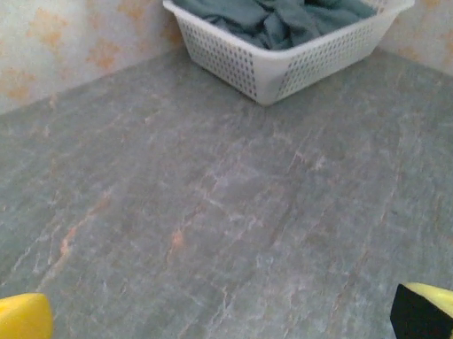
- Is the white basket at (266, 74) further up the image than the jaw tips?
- Yes.
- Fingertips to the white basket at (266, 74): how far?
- The white basket at (266, 74) is 405 mm away.
